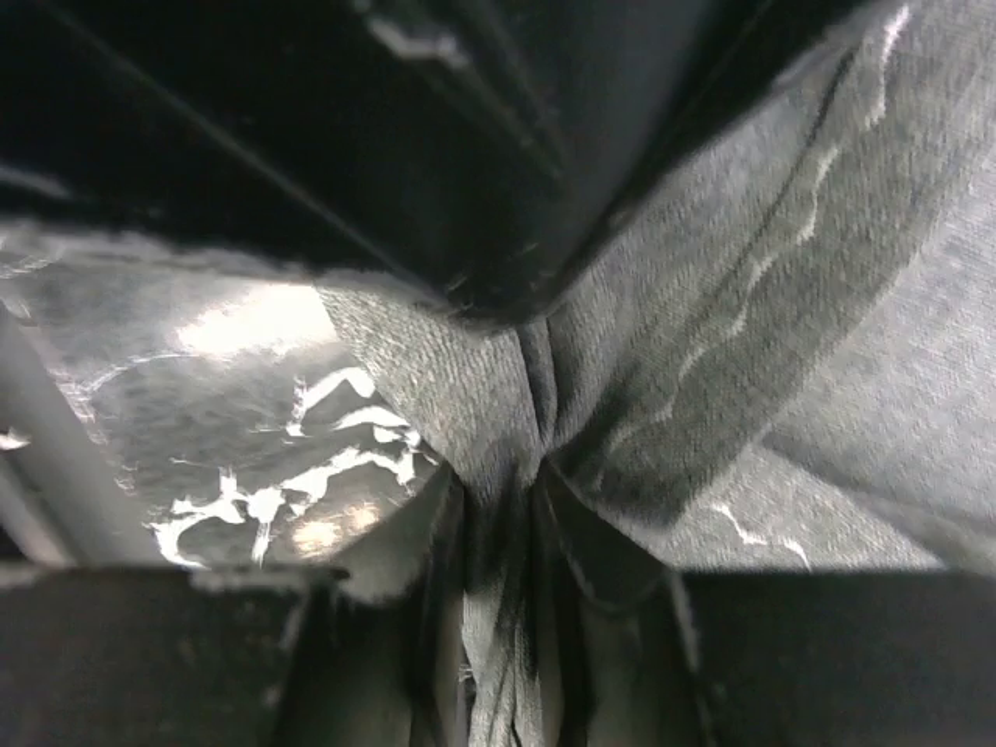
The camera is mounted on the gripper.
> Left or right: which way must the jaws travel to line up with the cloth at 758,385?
That's right.
